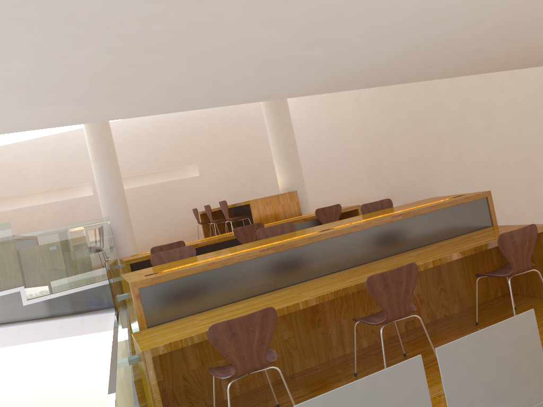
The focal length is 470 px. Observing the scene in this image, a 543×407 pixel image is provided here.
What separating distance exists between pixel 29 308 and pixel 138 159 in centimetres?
458

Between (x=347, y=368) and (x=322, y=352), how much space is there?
0.26 m

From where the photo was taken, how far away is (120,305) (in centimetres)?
339

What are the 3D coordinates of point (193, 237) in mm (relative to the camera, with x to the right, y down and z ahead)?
(-1663, 732, 10064)

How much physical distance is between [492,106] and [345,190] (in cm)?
377

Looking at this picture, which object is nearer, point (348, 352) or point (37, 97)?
point (37, 97)

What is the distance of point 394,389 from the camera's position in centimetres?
145

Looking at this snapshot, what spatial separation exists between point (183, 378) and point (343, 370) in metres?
1.08

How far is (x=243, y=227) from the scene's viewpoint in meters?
5.52

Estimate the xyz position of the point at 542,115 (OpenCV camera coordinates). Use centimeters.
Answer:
(296, -96, 513)

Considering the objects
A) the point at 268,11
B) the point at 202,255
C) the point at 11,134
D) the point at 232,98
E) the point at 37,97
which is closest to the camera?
the point at 268,11

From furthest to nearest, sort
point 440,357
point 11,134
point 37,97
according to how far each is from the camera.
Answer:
point 11,134 → point 440,357 → point 37,97

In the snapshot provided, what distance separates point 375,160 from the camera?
317 inches

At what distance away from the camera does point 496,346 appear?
1620 mm

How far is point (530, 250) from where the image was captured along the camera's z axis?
11.0ft

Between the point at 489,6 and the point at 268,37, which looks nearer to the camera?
the point at 268,37

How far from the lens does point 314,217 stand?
6.21 m

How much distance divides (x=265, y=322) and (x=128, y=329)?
6.37 ft

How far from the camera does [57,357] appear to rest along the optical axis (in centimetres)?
893

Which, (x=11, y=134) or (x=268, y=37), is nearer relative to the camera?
(x=268, y=37)

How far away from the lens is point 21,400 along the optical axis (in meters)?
8.65

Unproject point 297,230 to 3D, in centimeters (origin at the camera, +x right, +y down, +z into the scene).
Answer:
(38, 39, 690)

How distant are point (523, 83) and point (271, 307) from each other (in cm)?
437
